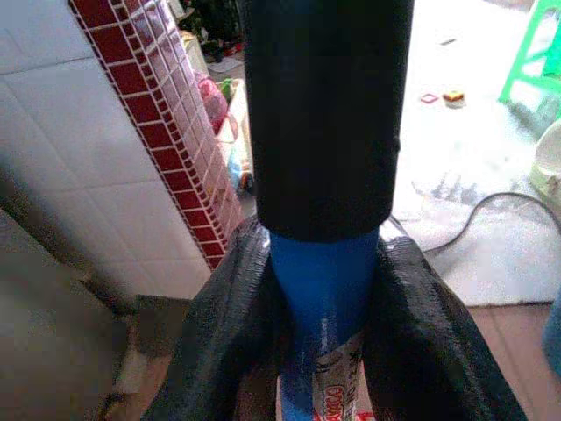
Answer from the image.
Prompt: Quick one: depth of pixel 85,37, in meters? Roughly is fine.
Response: 0.50 m

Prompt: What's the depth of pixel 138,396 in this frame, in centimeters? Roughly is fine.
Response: 88 cm

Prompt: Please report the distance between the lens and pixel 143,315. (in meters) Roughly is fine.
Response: 0.95 m

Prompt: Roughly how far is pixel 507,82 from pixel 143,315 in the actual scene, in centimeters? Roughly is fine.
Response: 152 cm

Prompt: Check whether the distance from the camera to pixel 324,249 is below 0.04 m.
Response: no

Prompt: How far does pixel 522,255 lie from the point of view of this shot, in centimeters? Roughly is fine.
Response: 93 cm

